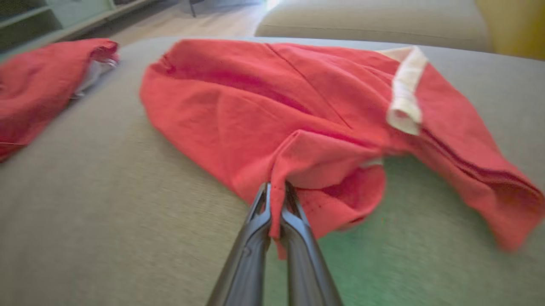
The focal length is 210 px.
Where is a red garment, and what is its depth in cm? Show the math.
Location: (269, 109)
Edges: (162, 133), (499, 151)
Span in the image = sqrt((499 - 162)^2 + (151 - 133)^2) = 337 px
Physical span ≈ 25.0 cm
Depth = focal length * physical span / span in the image = 210 * 25.0 / 337 = 15.6 cm
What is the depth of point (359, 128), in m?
0.144
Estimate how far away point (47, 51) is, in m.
0.292
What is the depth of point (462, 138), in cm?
13.7
